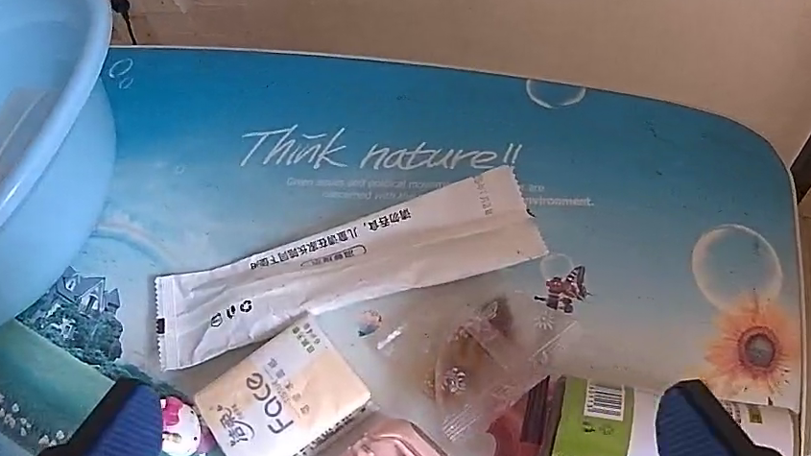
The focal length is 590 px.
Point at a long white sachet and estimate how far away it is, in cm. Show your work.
Location: (351, 276)
Edge pixels: (157, 326), (527, 210)
Apparent span = sqrt((527 - 157)**2 + (326 - 210)**2) = 388 px
Physical span ~ 18.4 cm
Depth = focal length * physical span / apparent span = 590 * 18.4 / 388 = 28.0 cm
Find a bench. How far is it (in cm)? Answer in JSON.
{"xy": [649, 147], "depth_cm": 29.5}
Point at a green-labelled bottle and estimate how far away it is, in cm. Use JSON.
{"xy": [591, 440], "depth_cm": 17.7}
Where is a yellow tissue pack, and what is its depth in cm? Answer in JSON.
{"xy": [281, 401], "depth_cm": 21.9}
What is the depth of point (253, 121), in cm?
33.6
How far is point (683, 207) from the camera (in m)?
0.272
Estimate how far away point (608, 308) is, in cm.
24.9
